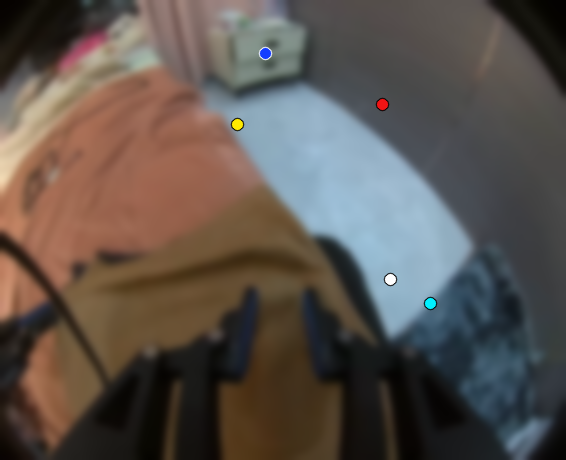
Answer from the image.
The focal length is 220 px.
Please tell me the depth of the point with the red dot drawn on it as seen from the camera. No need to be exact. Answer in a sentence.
Relative to the camera, the point with the red dot drawn on it sits at a depth of 90 centimeters.

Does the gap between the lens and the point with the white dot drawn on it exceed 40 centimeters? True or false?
True

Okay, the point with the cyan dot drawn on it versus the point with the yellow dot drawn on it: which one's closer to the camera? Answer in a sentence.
When the point with the cyan dot drawn on it and the point with the yellow dot drawn on it are compared by distance to the camera, the closer is the point with the cyan dot drawn on it.

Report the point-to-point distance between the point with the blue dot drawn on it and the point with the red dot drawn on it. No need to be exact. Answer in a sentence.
Taking depth into account, the point with the blue dot drawn on it and the point with the red dot drawn on it are 71 centimeters apart.

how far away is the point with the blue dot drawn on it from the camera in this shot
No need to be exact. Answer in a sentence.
The point with the blue dot drawn on it is at a depth of 95 centimeters.

